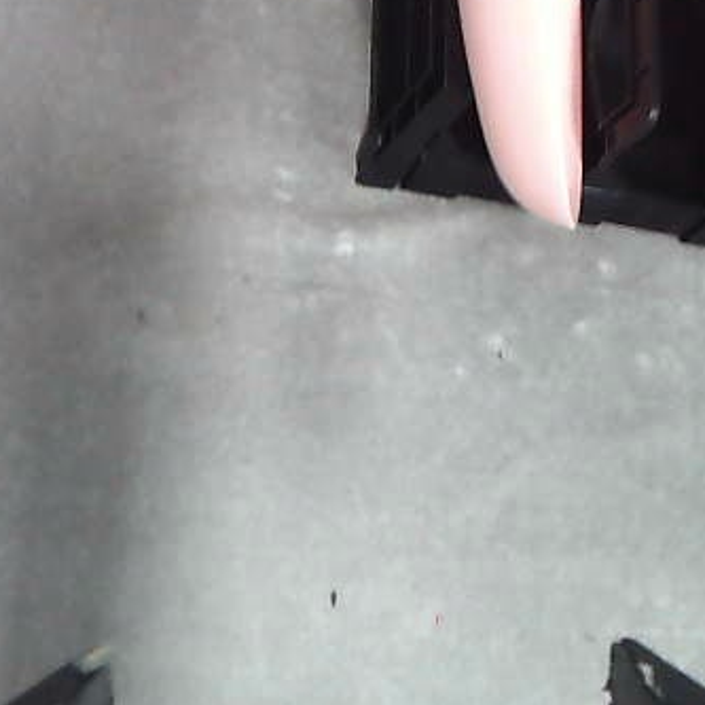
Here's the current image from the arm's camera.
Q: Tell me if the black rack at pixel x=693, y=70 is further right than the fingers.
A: yes
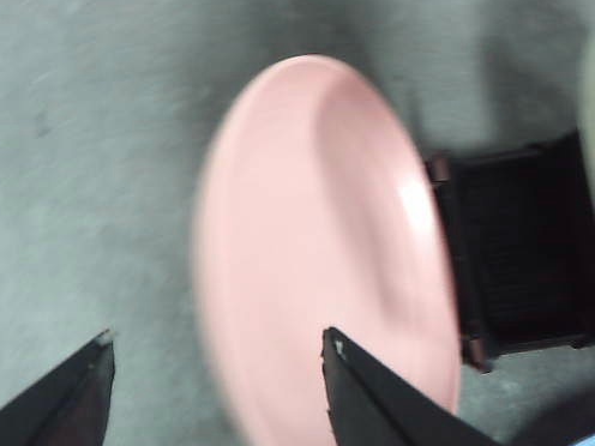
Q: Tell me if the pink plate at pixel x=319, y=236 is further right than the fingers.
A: yes
